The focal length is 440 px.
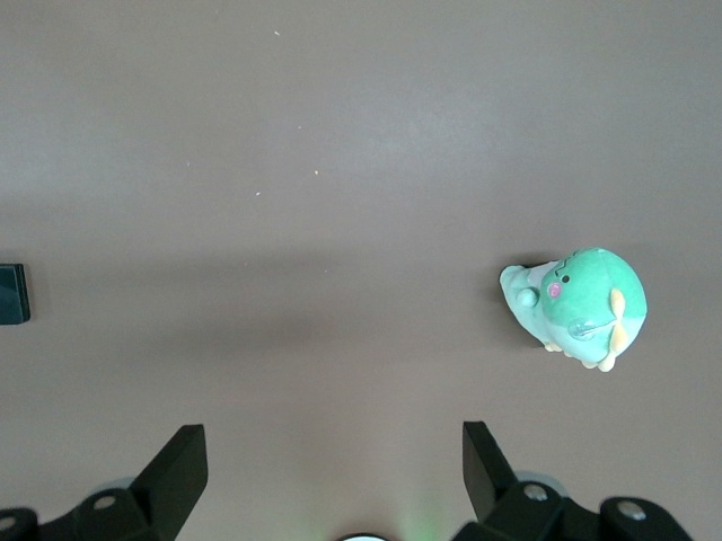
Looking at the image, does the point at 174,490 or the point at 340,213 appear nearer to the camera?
the point at 174,490

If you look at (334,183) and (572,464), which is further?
(572,464)

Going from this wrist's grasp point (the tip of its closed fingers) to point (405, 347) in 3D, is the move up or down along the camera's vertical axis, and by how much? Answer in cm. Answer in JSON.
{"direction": "down", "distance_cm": 5.0}

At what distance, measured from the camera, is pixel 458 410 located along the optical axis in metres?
0.659

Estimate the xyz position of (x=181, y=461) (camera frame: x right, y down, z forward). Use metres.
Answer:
(-0.055, 0.057, 0.130)

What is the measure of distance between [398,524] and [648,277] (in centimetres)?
53.8

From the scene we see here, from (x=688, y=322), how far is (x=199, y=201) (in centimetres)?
72.4

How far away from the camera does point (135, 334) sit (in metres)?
0.624

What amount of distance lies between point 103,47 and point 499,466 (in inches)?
25.89

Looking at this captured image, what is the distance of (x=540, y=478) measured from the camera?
0.685 meters

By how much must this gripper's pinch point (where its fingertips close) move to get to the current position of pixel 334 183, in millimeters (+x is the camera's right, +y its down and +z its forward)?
(-29, -180, 424)

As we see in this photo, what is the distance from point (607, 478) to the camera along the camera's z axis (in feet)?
2.261

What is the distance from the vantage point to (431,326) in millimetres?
631

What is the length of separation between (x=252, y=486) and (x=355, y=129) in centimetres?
55.9

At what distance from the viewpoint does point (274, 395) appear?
0.647m

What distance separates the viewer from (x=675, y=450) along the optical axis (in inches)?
26.82

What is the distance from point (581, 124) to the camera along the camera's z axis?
0.579 metres

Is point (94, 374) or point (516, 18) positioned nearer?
point (516, 18)

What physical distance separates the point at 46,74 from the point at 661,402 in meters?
0.980

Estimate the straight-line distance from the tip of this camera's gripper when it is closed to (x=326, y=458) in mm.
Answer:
557

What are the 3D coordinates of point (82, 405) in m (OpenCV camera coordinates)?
(-0.419, 0.198, 0.644)

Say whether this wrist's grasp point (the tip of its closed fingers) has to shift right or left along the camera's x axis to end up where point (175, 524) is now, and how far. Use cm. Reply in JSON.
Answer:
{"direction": "left", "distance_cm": 4.3}

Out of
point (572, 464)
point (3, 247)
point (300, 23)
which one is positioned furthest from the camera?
point (572, 464)

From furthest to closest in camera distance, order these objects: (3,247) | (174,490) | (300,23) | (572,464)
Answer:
1. (572,464)
2. (3,247)
3. (300,23)
4. (174,490)

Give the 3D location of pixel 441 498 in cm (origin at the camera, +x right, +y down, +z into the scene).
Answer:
(12.4, 36.1, 69.0)

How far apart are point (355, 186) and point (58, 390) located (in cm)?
53.1

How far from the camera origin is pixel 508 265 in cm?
61.5
